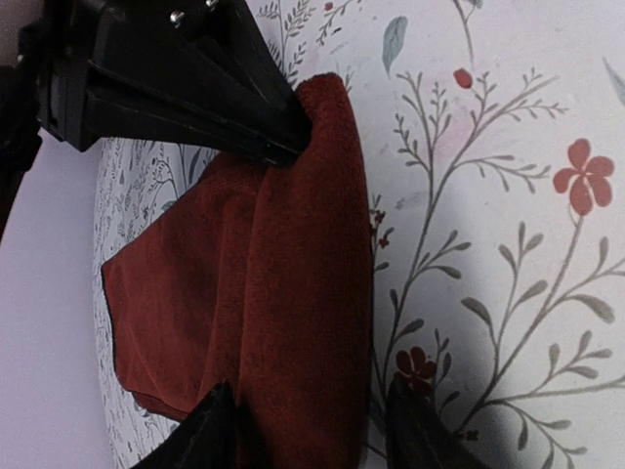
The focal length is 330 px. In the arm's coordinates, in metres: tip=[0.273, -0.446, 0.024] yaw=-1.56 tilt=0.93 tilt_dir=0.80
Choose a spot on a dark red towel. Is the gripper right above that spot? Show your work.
Dark red towel: at (227, 315)
Going straight down, the gripper lands at: (311, 398)
Error right in the picture ≈ -0.038 m
Error up in the picture ≈ 0.023 m
Picture right, in the arm's axes = (cos(yaw), sin(yaw)) = (cos(-1.56), sin(-1.56)) = (0.011, -1.000)
Picture up, in the arm's axes = (-sin(yaw), cos(yaw)) = (1.000, 0.011)
Move = error right * picture right + error up * picture up = -0.038 * (0.011, -1.000) + 0.023 * (1.000, 0.011) = (0.023, 0.038) m
Goal = tip + move = (0.273, -0.446) + (0.023, 0.038) = (0.296, -0.408) m
Distance to move = sqrt(0.023^2 + 0.038^2) = 0.044 m
Lined up (within 0.02 m)? 0.044 >= 0.02, so no
